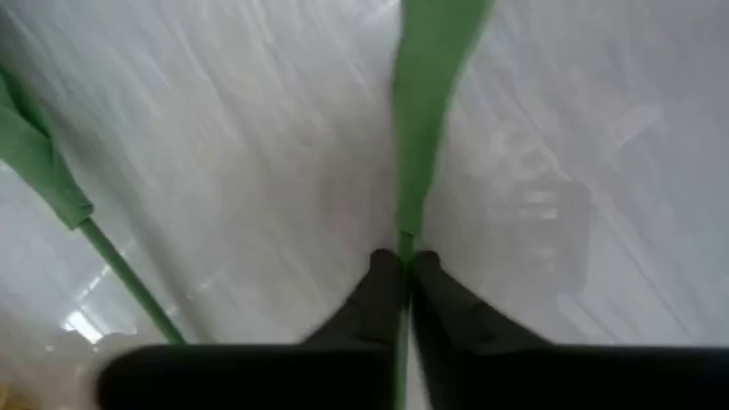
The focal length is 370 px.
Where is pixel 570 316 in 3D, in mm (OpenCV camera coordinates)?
(54, 29, 98)

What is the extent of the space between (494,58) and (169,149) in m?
0.078

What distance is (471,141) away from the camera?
8.7 cm

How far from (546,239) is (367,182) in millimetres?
47

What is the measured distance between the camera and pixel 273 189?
8.7cm

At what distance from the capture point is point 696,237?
91 millimetres

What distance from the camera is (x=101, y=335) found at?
0.322 feet

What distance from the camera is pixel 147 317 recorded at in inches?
3.81

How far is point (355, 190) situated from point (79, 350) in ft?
0.292

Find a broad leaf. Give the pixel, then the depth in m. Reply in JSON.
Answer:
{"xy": [439, 46], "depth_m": 0.084}

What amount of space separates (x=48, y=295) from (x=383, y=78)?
0.104 m

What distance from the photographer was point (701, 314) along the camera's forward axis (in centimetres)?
9.7

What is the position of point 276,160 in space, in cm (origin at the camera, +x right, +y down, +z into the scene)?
(-2.2, -1.1, 8.6)

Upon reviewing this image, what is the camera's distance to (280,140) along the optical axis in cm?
8.4

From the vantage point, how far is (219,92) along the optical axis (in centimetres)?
8.2
